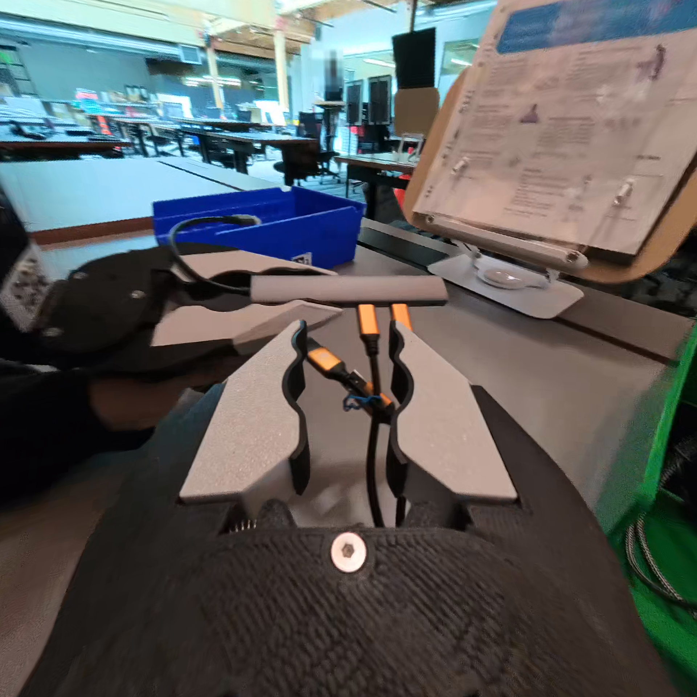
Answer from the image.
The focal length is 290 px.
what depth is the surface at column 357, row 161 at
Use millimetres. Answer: 2042 millimetres
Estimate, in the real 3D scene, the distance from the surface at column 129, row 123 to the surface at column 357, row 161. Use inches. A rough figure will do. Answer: 167 inches
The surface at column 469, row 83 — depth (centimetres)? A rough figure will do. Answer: 42 centimetres
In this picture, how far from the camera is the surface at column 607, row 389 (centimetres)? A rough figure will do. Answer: 31 centimetres
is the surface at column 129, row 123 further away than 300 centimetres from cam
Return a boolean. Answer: True
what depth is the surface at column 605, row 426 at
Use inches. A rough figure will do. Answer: 11 inches
